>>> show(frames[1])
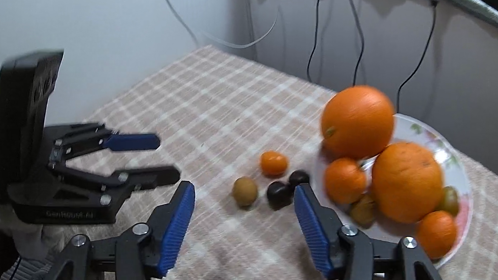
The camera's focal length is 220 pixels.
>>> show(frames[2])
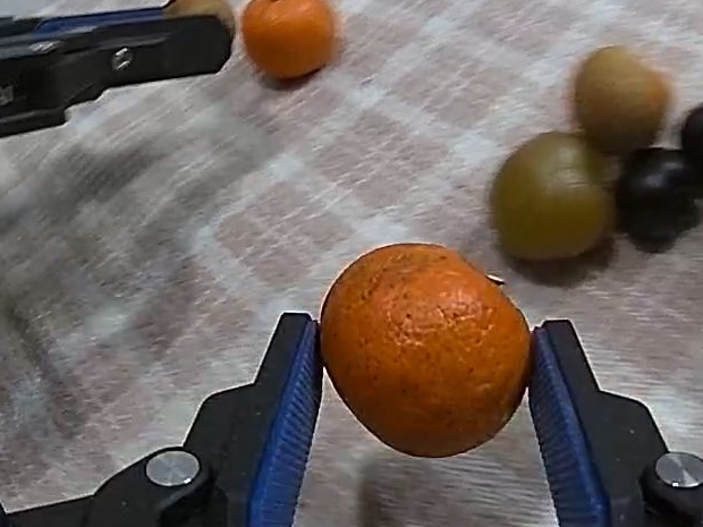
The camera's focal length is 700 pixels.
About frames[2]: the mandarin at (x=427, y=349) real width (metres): 0.03
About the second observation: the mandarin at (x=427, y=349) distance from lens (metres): 0.10
